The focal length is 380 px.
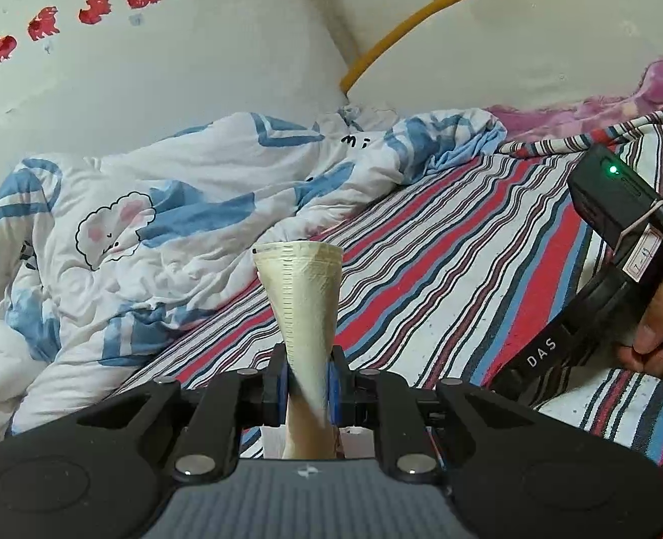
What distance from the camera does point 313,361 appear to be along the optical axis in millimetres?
121

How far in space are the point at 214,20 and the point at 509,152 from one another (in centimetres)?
121.2

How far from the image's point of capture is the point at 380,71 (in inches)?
51.35

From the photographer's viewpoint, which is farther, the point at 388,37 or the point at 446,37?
the point at 388,37

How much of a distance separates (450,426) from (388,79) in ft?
4.67

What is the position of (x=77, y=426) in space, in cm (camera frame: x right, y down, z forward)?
(-5.1, 3.3, 5.9)

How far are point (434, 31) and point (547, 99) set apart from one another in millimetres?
463

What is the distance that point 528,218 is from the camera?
1.267 feet

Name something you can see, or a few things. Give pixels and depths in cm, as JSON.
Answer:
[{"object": "shopping bag", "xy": [305, 295], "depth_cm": 12.5}]

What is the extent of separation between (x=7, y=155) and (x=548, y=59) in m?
1.66

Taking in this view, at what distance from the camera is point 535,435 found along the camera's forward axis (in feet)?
0.22

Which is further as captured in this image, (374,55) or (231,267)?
(374,55)

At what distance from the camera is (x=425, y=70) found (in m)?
1.12

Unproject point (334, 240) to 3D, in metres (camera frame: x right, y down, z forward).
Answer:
(0.006, -0.050, 0.645)

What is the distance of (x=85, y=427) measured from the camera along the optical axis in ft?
0.20

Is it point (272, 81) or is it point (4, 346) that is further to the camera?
point (272, 81)

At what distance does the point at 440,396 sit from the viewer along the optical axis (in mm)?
87

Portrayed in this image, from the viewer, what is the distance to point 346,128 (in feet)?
3.85
